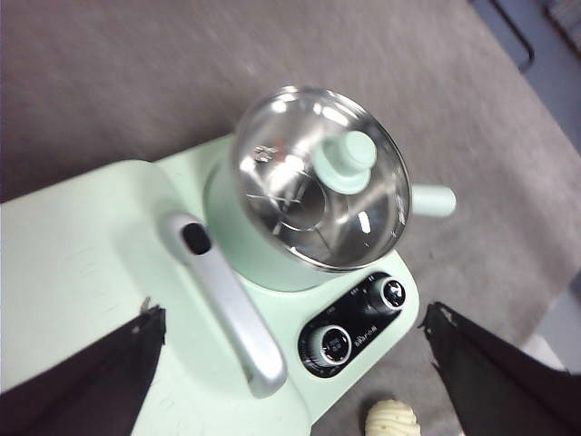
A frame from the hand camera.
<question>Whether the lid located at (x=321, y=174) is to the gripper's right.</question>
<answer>yes</answer>
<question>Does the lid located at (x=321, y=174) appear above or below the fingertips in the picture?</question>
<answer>above</answer>
